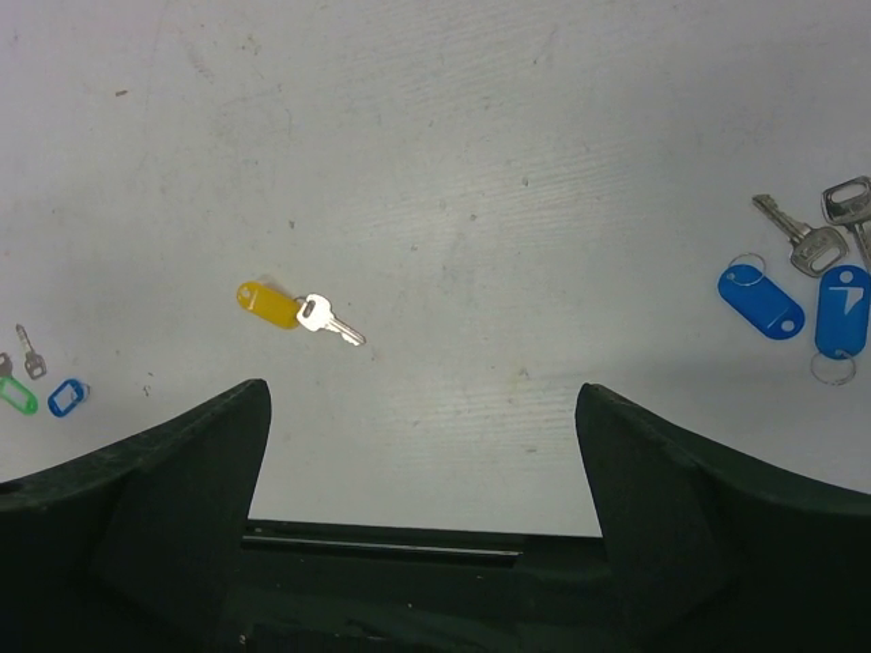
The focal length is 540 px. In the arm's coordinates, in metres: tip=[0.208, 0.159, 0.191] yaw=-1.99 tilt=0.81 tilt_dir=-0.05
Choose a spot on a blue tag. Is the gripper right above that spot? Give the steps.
Blue tag: at (845, 286)
Where the gripper would land: (538, 320)
Gap right in the image ≈ 0.155 m
Gap up in the image ≈ 0.025 m
Image right, in the arm's axes = (cos(yaw), sin(yaw)) = (cos(-1.99), sin(-1.99)) = (-0.407, -0.913)
Image up, in the arm's axes = (-sin(yaw), cos(yaw)) = (0.913, -0.407)
Move = gap right × image right + gap up × image up = 0.155 × (-0.407, -0.913) + 0.025 × (0.913, -0.407) = (-0.040, -0.152) m
Goal = tip + move = (0.208, 0.159) + (-0.040, -0.152) = (0.168, 0.007) m
Distance to move = √((-0.040)² + (-0.152)²) = 0.157 m
Lined up (within 0.02 m)? 0.157 ≥ 0.02, so no
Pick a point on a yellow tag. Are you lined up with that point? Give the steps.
Yellow tag: at (279, 309)
Where the gripper would land: (538, 320)
Gap right in the image ≈ -0.181 m
Gap up in the image ≈ 0.000 m
Image right, in the arm's axes = (cos(yaw), sin(yaw)) = (cos(-1.99), sin(-1.99)) = (-0.407, -0.913)
Image up, in the arm's axes = (-sin(yaw), cos(yaw)) = (0.913, -0.407)
Move = gap right × image right + gap up × image up = -0.181 × (-0.407, -0.913) + 0.000 × (0.913, -0.407) = (0.074, 0.165) m
Goal = tip + move = (0.208, 0.159) + (0.074, 0.165) = (0.282, 0.324) m
Distance to move = √(0.074² + 0.165²) = 0.181 m
Lined up (within 0.02 m)? 0.181 ≥ 0.02, so no
